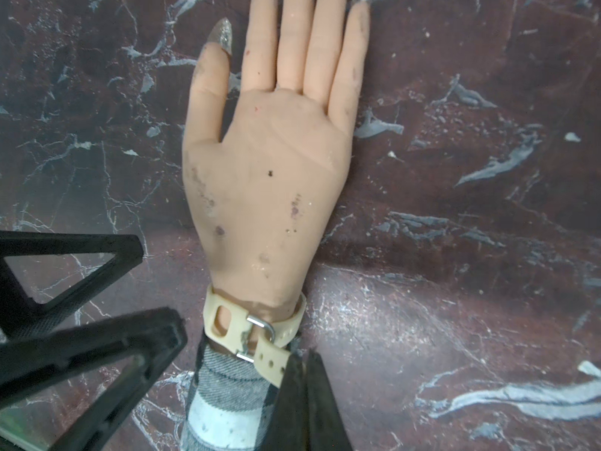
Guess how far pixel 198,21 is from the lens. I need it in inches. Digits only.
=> 6.5
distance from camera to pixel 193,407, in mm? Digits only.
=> 128
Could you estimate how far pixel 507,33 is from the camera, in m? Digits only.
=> 0.114
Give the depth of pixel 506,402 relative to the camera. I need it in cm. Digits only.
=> 13.2
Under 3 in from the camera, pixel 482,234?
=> nope
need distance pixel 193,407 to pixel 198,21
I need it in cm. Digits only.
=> 21.3
